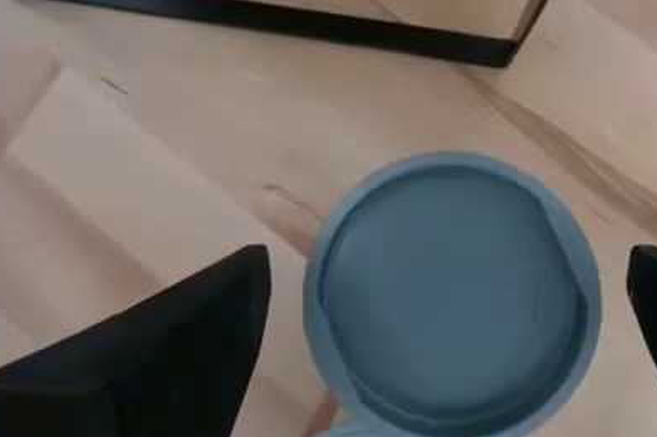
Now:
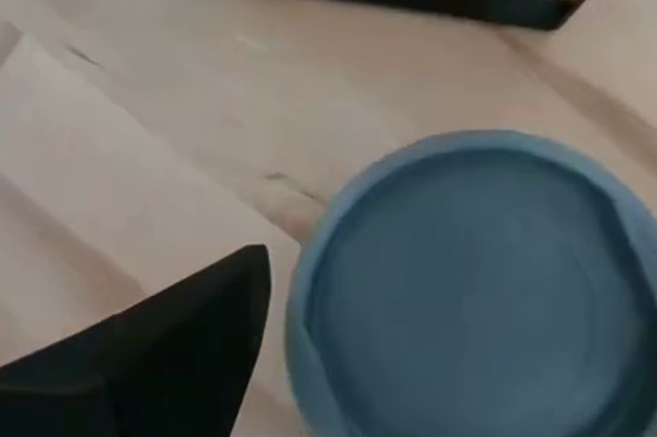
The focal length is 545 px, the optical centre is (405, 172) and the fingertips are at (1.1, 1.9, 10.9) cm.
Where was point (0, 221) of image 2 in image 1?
[42, 221]
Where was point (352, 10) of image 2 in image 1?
[337, 49]
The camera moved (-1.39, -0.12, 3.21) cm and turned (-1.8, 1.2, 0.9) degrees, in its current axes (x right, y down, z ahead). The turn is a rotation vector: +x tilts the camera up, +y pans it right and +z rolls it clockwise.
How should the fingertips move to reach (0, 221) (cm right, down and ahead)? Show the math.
In image 1: (42, 221)
Lens distortion: small
Without the rotation = (42, 221) rotated by (1.8, -1.2, -0.9) degrees = (27, 210)
Parallax in x = 27 − 0 = 27 px
Pixels from centre = 27 − 405 = -378 px
Depth = (focal length × move right − pixels from centre × move ahead) ÷ parallax = (545 × (-1.39) − (-378) × 3.21) ÷ 27 = (-757.55 − (-1213.38)) ÷ 27 = 455.83 ÷ 27 = 16.9 cm
Right of the camera ≈ -12.8 cm
Down from the camera ≈ 1.5 cm
From the fingertips = (right, down, depth) − fingertips = (-12.8, 1.5, 16.9) − (1.1, 1.9, 10.9) = (-13.9, -0.4, 6.0) cm
If I closed now, would that point be between the fingertips? no
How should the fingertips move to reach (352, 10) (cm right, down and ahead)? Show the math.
In image 1: (337, 49)
Lens distortion: small
Without the rotation = (337, 49) rotated by (1.8, -1.2, -0.9) degrees = (323, 32)
Parallax in x = 323 − 352 = -29 px
Pixels from centre = 323 − 405 = -82 px
Depth = (focal length × move right − pixels from centre × move ahead) ÷ parallax = (545 × (-1.39) − (-82) × 3.21) ÷ (-29) = (-757.55 − (-263.22)) ÷ (-29) = -494.33 ÷ (-29) = 17.0 cm
Right of the camera = (x − centre x) × depth ÷ focal length = (352 − 405) × 17.0 ÷ 545 = -1.7 cm
Down from the camera = (y − centre y) × depth ÷ focal length = (10 − 172) × 17.0 ÷ 545 = -5.1 cm
From the fingertips = (right, down, depth) − fingertips = (-1.7, -5.1, 17.0) − (1.1, 1.9, 10.9) = (-2.8, -7.0, 6.1) cm
If I closed now, would that point be between the fingertips? no
